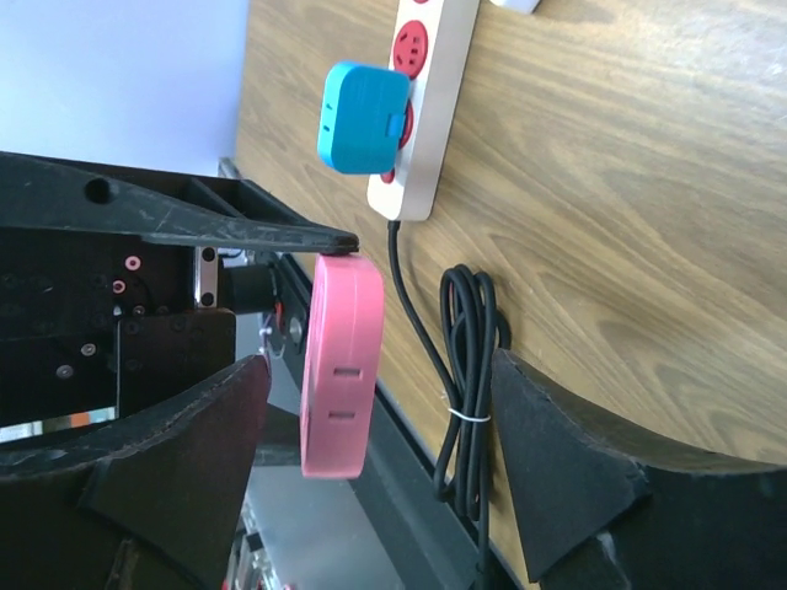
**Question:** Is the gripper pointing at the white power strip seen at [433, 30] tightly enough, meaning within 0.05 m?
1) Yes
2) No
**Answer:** 1)

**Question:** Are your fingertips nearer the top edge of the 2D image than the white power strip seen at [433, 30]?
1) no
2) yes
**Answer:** 1)

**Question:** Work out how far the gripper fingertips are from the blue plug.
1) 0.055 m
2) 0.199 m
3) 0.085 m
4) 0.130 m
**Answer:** 2)

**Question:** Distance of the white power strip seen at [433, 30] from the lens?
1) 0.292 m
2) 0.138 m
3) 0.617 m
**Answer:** 1)

